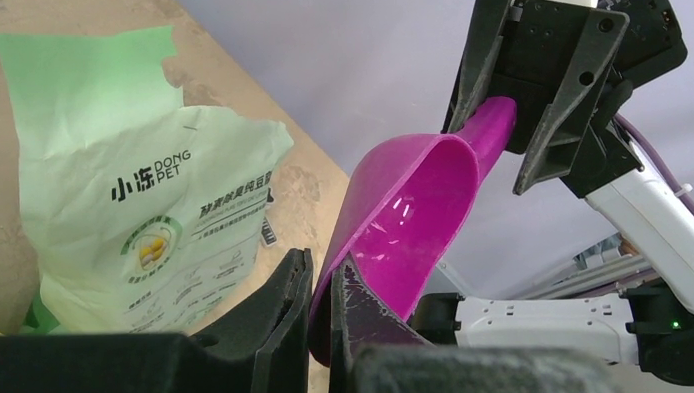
What is the depth value of the spot at (85, 189)?
Options: 21.8 cm | 43.3 cm | 11.0 cm | 5.5 cm
21.8 cm
the depth at the spot at (477, 265)?
Options: 90.3 cm | 43.6 cm
90.3 cm
What's the distance to the spot at (376, 253) from the camera position?
Options: 4.7 cm | 9.4 cm | 18.7 cm | 2.4 cm
18.7 cm
